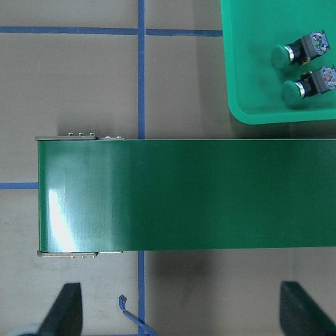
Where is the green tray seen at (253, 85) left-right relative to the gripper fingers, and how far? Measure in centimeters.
right 14.0
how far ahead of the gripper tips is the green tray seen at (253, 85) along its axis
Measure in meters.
0.370
